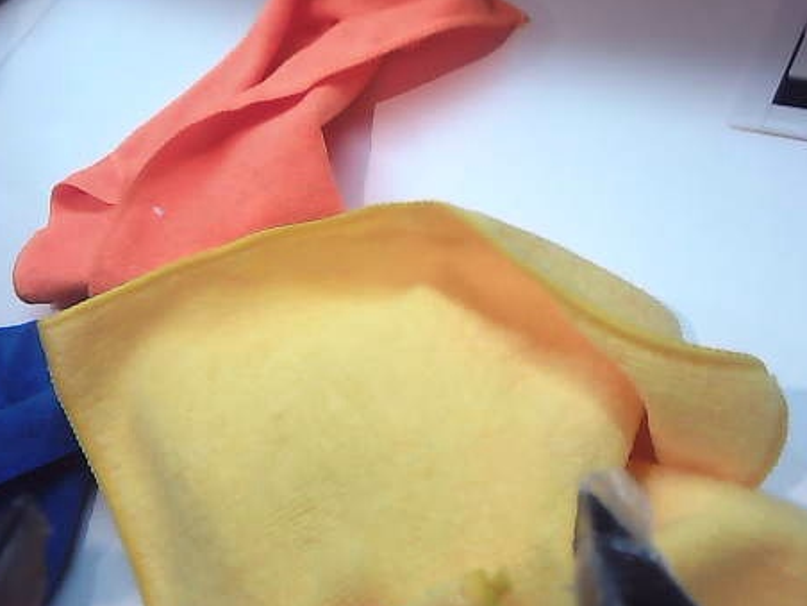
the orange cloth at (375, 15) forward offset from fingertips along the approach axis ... 319 mm
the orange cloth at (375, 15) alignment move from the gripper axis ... 4 mm left, then 51 mm down
